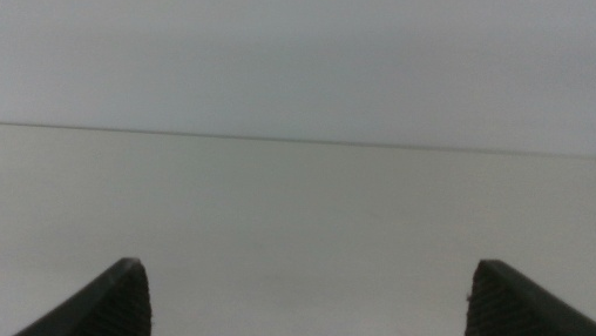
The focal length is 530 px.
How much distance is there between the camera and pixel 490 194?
609 mm

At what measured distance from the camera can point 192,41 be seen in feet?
1.699

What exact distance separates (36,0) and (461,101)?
43.4 cm

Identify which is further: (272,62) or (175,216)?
(175,216)

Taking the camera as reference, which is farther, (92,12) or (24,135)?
(24,135)

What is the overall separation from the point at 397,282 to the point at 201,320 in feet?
0.660

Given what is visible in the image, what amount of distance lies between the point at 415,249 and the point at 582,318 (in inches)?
19.17

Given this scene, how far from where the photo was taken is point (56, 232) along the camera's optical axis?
1.877ft

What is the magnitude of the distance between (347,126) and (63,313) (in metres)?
0.538

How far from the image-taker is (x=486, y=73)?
1.749ft

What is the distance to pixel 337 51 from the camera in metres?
0.518

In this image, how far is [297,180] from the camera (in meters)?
0.613

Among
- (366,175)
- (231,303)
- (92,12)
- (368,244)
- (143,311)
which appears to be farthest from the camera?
(366,175)

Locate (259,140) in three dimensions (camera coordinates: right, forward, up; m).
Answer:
(-0.046, 0.641, 0.034)

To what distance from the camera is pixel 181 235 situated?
1.878 feet

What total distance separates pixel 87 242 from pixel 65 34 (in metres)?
0.219

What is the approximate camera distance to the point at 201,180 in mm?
610

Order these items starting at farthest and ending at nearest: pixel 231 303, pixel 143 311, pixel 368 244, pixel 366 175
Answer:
pixel 366 175 > pixel 368 244 > pixel 231 303 > pixel 143 311

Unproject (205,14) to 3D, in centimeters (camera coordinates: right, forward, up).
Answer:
(-8.6, 49.0, 14.3)

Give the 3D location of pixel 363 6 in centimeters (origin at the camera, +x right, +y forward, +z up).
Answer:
(5.8, 47.6, 14.5)

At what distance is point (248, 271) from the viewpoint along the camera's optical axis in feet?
1.811

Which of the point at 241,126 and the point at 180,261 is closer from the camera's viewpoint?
the point at 180,261

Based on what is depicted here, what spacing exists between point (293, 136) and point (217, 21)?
18.7 cm
